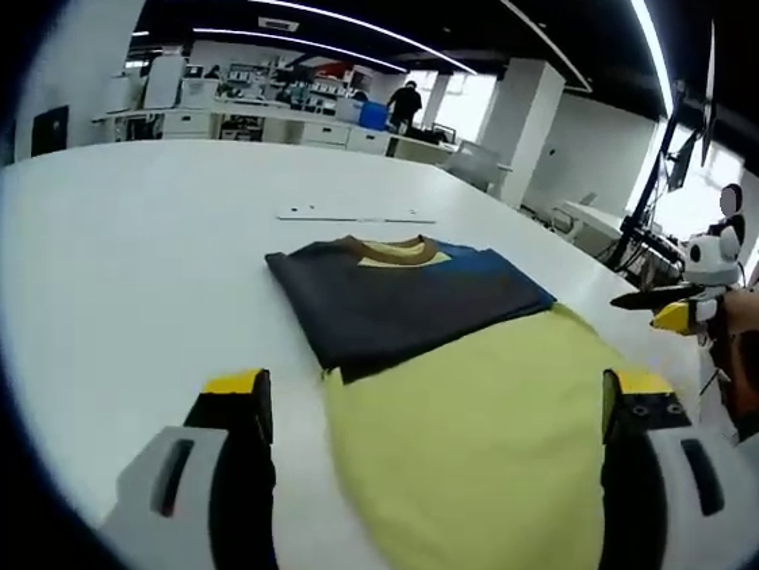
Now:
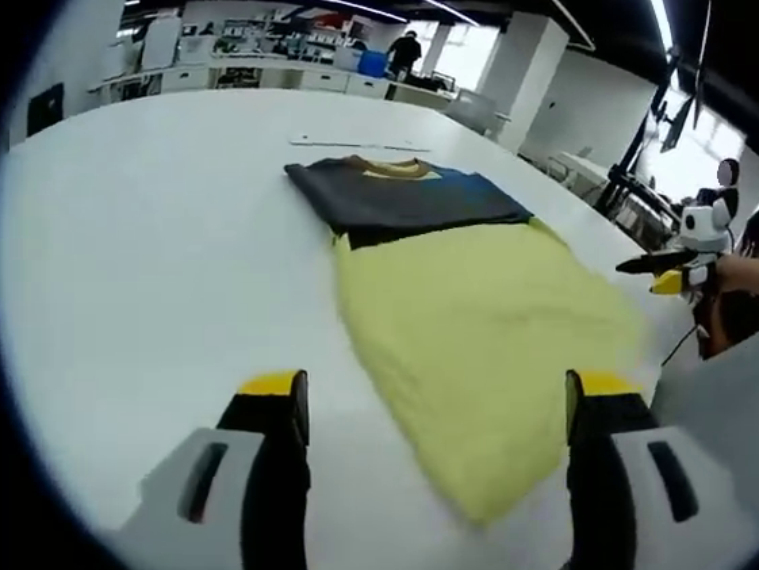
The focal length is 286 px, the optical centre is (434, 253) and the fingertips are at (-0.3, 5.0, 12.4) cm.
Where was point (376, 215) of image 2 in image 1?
[375, 334]
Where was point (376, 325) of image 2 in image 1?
[383, 497]
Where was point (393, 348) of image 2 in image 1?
[403, 523]
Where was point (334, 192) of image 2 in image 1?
[324, 300]
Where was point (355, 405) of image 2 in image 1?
out of view
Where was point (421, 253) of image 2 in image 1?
[430, 377]
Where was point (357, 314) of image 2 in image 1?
[359, 482]
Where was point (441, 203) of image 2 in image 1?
[451, 300]
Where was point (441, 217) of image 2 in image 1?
[452, 322]
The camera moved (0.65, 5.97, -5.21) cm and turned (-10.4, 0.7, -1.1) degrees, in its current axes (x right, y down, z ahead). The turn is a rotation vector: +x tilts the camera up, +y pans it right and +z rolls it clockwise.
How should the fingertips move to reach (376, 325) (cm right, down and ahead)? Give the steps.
Match in image 1: (383, 497)
Lens distortion: too large to triangulate
Depth ≈ 18.7 cm
Right of the camera ≈ -3.9 cm
Down from the camera ≈ 4.9 cm
From the fingertips = (right, down, depth) - fingertips = (-3.9, 4.9, 18.7) - (-0.3, 5.0, 12.4) = (-3.6, -0.1, 6.3) cm
Would the fingertips close on that exact spot? no
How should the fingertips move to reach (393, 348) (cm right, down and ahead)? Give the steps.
Match in image 1: (403, 523)
Lens distortion: too large to triangulate
Depth ≈ 17.7 cm
Right of the camera ≈ -2.7 cm
Down from the camera ≈ 6.2 cm
From the fingertips = (right, down, depth) - fingertips = (-2.7, 6.2, 17.7) - (-0.3, 5.0, 12.4) = (-2.4, 1.2, 5.3) cm
Would the fingertips close on that exact spot? no
